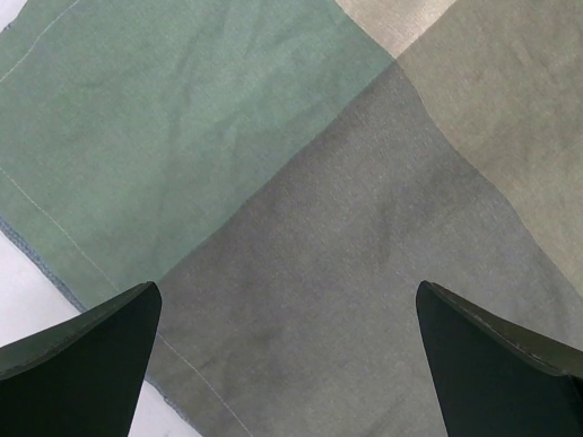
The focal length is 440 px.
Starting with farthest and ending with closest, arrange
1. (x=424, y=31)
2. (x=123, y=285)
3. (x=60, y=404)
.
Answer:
1. (x=123, y=285)
2. (x=424, y=31)
3. (x=60, y=404)

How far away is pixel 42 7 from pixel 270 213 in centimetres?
16.5

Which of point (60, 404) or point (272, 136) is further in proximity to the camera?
point (272, 136)

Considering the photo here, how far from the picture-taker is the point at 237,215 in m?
0.241

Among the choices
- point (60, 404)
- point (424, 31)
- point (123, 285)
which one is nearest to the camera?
point (60, 404)

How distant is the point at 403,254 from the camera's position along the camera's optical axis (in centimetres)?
23.6

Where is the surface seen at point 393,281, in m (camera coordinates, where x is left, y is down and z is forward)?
(-0.055, 0.034, 0.237)

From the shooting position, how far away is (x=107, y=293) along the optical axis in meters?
0.251

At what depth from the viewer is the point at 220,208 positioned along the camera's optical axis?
24.3 cm

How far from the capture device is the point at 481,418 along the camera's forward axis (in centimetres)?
9.8

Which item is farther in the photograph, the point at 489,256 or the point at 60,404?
the point at 489,256

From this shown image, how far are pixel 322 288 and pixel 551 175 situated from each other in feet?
0.440

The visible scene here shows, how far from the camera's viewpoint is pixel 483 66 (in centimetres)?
23.1

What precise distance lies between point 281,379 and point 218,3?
0.207 metres

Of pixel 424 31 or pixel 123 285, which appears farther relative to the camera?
pixel 123 285

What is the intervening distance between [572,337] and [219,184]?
0.691ft

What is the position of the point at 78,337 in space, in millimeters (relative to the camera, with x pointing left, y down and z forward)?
(46, 26, 94)

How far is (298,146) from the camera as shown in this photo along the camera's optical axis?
0.778 ft

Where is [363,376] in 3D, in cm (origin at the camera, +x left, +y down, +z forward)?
(-4.0, 8.9, 24.5)

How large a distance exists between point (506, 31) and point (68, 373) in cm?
24.7

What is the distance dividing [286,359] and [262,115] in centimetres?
13.5

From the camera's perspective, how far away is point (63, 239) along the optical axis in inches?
9.85

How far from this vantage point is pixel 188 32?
24.0cm
